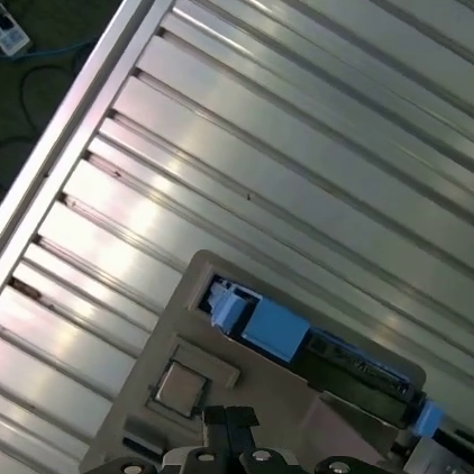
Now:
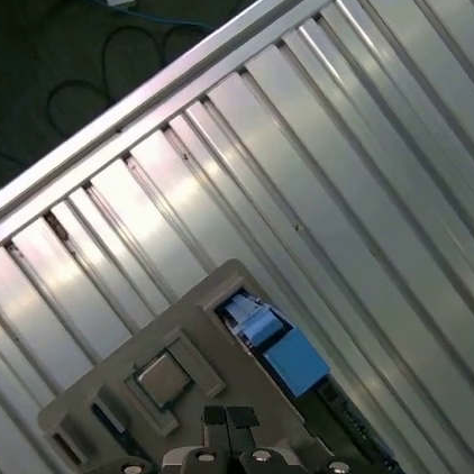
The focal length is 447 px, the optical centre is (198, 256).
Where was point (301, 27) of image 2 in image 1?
[175, 8]
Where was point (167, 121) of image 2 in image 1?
[87, 148]
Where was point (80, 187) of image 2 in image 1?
[31, 242]
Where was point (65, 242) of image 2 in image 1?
[39, 299]
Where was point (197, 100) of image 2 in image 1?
[106, 117]
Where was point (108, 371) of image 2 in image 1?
[127, 401]
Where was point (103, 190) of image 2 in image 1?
[54, 237]
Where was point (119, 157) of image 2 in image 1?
[56, 200]
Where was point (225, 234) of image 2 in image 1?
[187, 232]
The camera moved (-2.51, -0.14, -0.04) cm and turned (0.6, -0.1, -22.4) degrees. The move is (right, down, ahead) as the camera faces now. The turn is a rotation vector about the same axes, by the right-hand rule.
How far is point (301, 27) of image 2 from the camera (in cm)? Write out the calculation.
Same point in image 1: (175, 8)
Lens distortion: small
With the camera's turn undone = (175, 8) rotated by (-0.6, 0.1, 22.4) degrees = (271, 24)
Disparity in x = 271 − 301 = -30 px
Pixels from centre = 271 − 198 = 73 px
Depth = (focal length × move right − pixels from centre × move ahead) / disparity = (447 × (-2.51) − 73 × (-0.04)) / (-30) = (-1121.97 − (-2.92)) / (-30) = -1119.05 / (-30) = 37.3 cm
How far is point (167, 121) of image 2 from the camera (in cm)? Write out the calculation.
Same point in image 1: (87, 148)
Lens distortion: small
With the camera's turn undone = (87, 148) rotated by (-0.6, 0.1, 22.4) degrees = (137, 119)
Disparity in x = 137 − 167 = -30 px
Pixels from centre = 137 − 198 = -61 px
Depth = (focal length × move right − pixels from centre × move ahead) / disparity = (447 × (-2.51) − (-61) × (-0.04)) / (-30) = (-1121.97 − 2.44) / (-30) = -1124.41 / (-30) = 37.5 cm
